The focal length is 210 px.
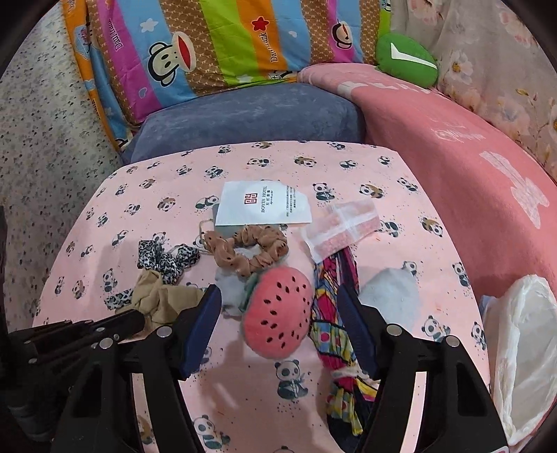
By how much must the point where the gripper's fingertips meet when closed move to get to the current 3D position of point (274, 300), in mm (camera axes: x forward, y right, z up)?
(20, -5, -10)

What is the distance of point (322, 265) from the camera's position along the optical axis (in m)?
0.208

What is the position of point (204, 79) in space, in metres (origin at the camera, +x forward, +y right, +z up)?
(0.650, -0.296, 0.606)

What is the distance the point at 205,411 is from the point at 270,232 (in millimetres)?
175

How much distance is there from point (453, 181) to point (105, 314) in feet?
2.045

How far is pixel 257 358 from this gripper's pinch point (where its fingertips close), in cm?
8.0

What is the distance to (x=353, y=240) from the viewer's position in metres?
0.218

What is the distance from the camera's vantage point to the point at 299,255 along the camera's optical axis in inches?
8.92

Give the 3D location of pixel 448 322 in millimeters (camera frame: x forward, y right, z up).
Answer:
(159, 175, -92)

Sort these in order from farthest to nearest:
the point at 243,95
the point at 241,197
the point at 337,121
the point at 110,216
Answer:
1. the point at 243,95
2. the point at 337,121
3. the point at 110,216
4. the point at 241,197

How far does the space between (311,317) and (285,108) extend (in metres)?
0.598

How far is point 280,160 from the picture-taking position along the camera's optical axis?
34.1cm

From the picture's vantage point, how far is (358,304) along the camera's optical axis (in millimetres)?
93

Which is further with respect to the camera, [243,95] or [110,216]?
[243,95]

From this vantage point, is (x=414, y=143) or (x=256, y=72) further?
(x=256, y=72)

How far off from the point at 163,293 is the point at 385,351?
0.163 metres

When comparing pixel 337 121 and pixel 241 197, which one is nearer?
pixel 241 197

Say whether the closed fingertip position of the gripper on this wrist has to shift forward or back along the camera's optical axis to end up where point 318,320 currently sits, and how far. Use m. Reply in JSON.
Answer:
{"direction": "forward", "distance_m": 0.032}

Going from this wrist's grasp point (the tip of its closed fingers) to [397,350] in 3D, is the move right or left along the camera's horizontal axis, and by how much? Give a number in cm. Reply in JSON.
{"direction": "right", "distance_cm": 4.2}

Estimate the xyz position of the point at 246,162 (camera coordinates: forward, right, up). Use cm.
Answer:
(34.1, -5.6, 11.9)

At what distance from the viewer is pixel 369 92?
51.8 centimetres

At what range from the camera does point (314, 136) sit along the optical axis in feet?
1.965

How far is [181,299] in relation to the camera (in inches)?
6.27

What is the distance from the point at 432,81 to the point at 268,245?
1.244 meters

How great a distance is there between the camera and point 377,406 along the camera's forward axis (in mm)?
42

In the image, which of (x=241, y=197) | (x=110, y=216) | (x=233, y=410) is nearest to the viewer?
(x=233, y=410)

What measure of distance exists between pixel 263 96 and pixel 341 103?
0.277 metres
